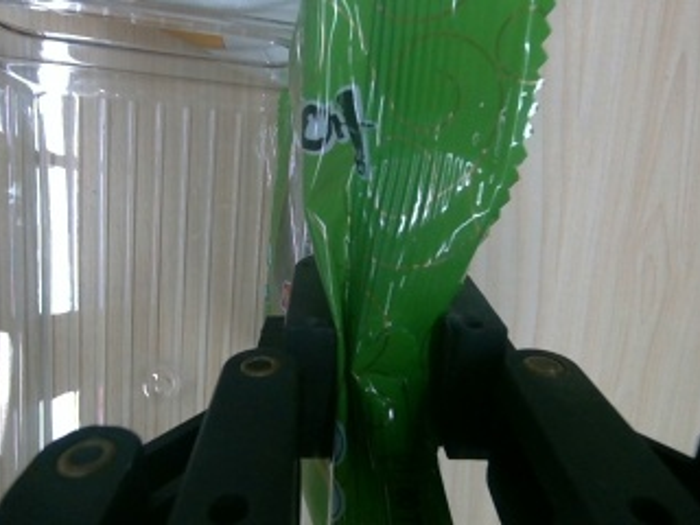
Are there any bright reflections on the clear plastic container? Yes, there are bright white glare patches along its left side.
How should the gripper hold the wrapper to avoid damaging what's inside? Gently, without squeezing hard
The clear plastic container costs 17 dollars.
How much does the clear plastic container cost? The clear plastic container costs 17 dollars.
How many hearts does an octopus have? Three hearts
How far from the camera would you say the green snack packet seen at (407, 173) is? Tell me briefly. Approximately 7.1 cm.
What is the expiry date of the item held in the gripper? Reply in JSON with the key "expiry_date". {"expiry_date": "can't tell from the photo"}
